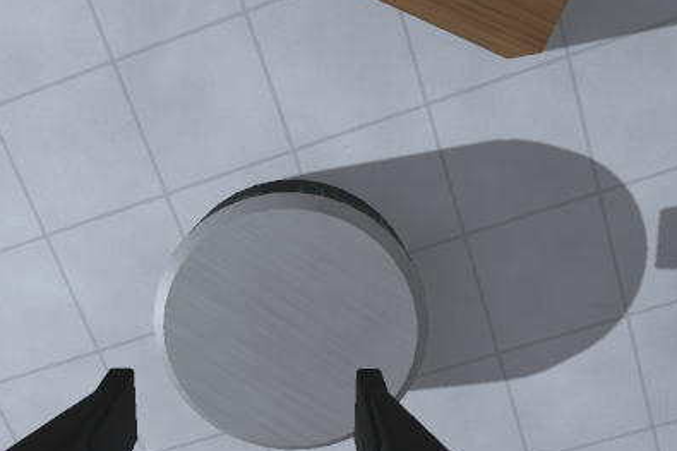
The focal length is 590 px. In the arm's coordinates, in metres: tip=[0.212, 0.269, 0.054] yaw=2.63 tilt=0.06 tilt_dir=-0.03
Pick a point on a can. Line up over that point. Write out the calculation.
Can: pixel (288, 312)
Going straight down, the gripper lands at: (259, 349)
Gap right in the image ≈ 0.008 m
Gap up in the image ≈ 0.012 m
Image right, in the arm's axes = (cos(yaw), sin(yaw)) = (cos(2.63), sin(2.63)) = (-0.872, 0.490)
Image up, in the arm's axes = (-sin(yaw), cos(yaw)) = (-0.490, -0.872)
Move = gap right × image right + gap up × image up = 0.008 × (-0.872, 0.490) + 0.012 × (-0.490, -0.872) = (-0.013, -0.007) m
Goal = tip + move = (0.212, 0.269) + (-0.013, -0.007) = (0.199, 0.262) m
Length of the move = √((-0.013)² + (-0.007)²) = 0.015 m
Already lined up (within 0.02 m)? 0.015 < 0.02, so yes
